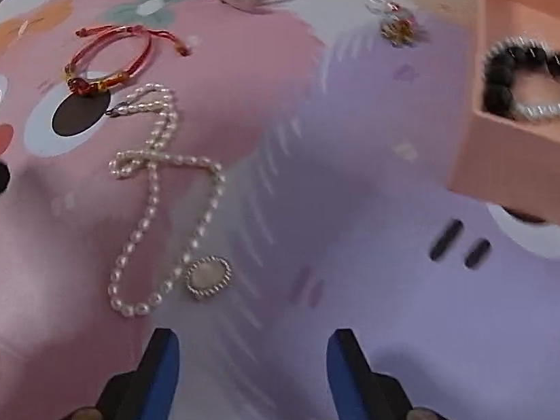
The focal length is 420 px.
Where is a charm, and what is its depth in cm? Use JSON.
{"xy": [211, 273], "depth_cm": 16.9}
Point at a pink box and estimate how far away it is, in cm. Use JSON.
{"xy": [531, 169], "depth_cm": 13.1}
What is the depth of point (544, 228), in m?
0.150
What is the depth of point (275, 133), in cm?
19.5
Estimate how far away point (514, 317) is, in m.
0.138
